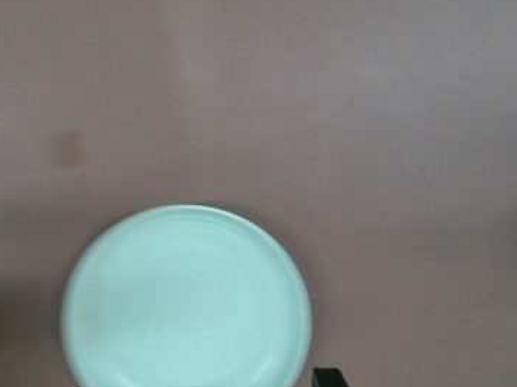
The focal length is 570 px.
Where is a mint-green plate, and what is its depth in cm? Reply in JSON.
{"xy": [187, 313], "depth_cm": 47.6}
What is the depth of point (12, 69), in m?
0.47
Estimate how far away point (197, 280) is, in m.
0.47
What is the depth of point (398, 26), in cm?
46.7
